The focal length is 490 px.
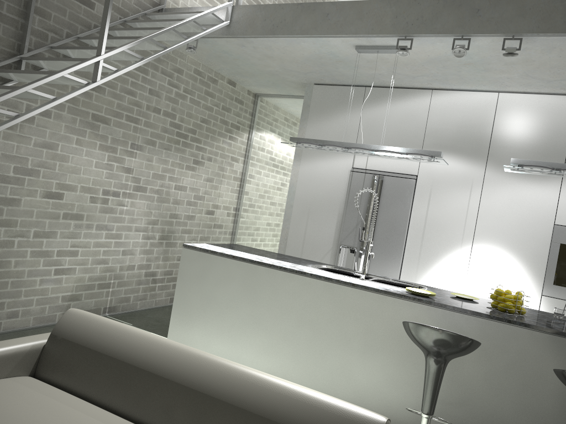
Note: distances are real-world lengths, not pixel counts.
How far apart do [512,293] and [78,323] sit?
4.07 m

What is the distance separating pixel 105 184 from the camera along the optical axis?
4.89 m

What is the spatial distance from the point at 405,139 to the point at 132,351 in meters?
4.00

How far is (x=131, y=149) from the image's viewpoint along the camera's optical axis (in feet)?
16.8

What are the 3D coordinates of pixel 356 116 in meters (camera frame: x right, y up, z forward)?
(0.85, 1.11, 5.72)

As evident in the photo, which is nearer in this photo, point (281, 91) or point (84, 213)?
point (84, 213)

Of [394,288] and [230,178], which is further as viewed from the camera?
[230,178]

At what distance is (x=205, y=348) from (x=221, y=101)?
11.2 ft

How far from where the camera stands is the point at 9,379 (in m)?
2.41

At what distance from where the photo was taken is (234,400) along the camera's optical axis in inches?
82.0

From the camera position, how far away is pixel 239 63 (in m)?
5.68

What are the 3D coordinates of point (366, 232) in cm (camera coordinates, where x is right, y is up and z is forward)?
(94, -23, 551)

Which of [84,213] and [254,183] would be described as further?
[254,183]

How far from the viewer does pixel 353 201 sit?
5.62m

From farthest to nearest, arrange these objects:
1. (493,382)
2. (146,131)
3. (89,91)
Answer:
(146,131) → (89,91) → (493,382)

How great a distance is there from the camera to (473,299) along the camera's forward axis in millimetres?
3752

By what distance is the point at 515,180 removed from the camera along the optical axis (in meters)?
4.93

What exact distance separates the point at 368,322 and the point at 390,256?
1.93 metres

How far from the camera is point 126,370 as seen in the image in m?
2.33

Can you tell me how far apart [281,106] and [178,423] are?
17.6 ft

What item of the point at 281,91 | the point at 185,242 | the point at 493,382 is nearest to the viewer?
the point at 493,382

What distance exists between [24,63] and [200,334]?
8.60ft

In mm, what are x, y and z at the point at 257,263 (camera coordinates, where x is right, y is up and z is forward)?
(-206, -418, 4008)
